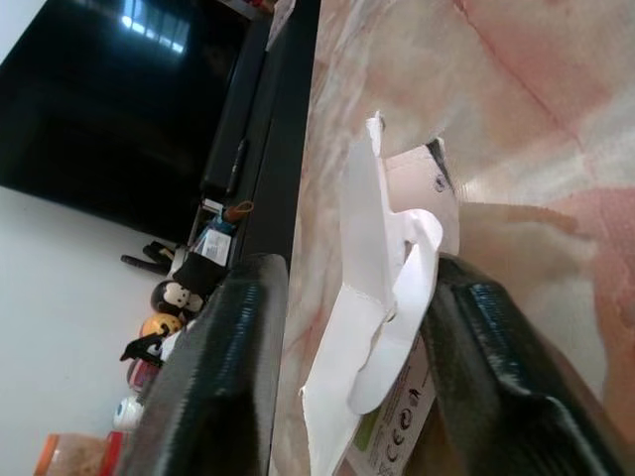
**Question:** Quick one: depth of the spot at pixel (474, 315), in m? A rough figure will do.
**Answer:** 0.07m

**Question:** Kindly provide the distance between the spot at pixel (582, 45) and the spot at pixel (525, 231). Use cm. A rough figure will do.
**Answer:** 7cm

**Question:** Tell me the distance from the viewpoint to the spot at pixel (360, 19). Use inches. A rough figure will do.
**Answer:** 13in

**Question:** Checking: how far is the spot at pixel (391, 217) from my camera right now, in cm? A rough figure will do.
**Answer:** 10cm

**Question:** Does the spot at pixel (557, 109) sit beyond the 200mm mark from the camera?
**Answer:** No

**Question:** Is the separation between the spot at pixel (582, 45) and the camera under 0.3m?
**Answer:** Yes

